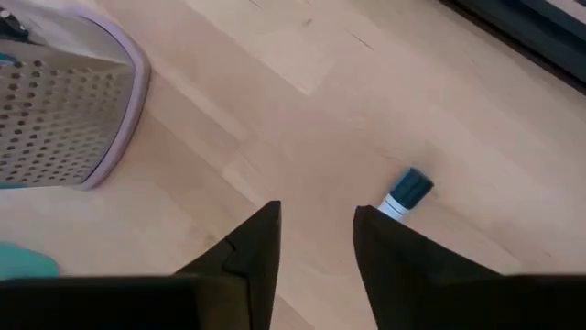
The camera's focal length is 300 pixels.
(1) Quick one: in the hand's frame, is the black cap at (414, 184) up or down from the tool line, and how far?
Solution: You'd move 27 mm down.
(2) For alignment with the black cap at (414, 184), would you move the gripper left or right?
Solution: I'd say right.
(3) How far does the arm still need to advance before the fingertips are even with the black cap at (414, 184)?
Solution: That'd be 84 mm.
